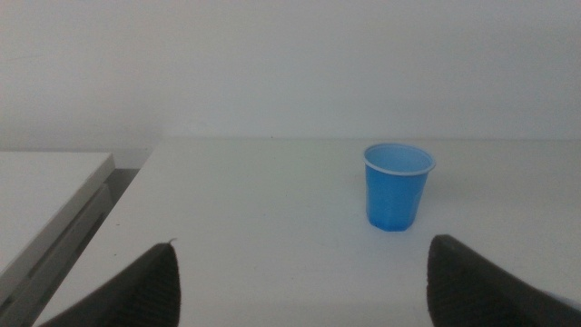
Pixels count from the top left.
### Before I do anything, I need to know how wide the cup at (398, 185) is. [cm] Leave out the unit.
6

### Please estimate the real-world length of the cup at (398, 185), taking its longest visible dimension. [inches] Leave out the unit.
4

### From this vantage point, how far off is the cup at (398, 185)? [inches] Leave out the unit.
16

